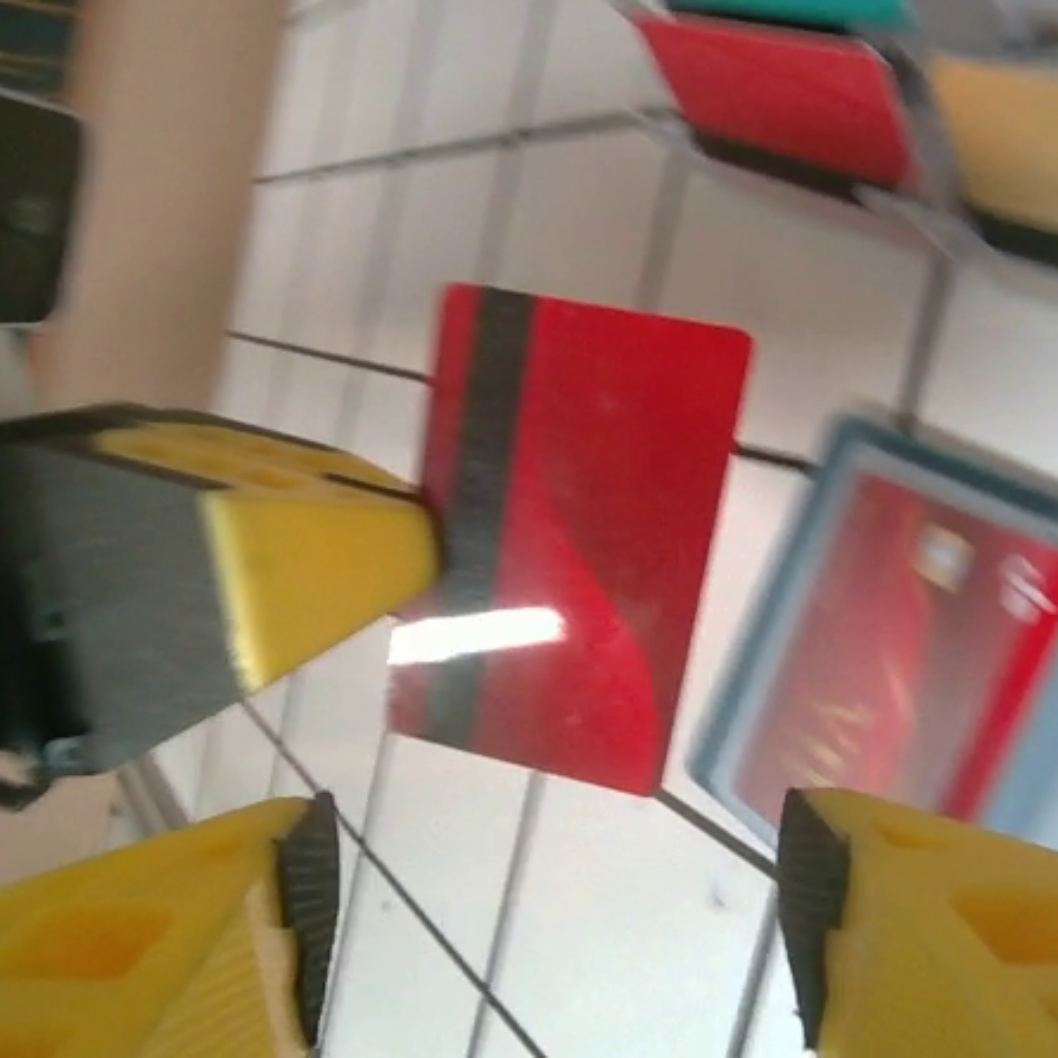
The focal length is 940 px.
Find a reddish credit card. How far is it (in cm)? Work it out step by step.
Pixel: (582, 418)
Endpoints: (518, 761), (601, 306)
Apparent span = sqrt((601 - 518)^2 + (761 - 306)^2) = 463 px
Physical span ≈ 8.2 cm
Distance = focal length * physical span / apparent span = 940 * 8.2 / 463 = 16.6 cm
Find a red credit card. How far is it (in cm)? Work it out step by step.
Pixel: (935, 613)
Endpoints: (794, 632), (1015, 725)
Apparent span = sqrt((1015 - 794)^2 + (725 - 632)^2) = 240 px
Physical span ≈ 5.2 cm
Distance = focal length * physical span / apparent span = 940 * 5.2 / 240 = 20.4 cm
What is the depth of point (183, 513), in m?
0.149
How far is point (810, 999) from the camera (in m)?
0.084
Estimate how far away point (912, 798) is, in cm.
19.3
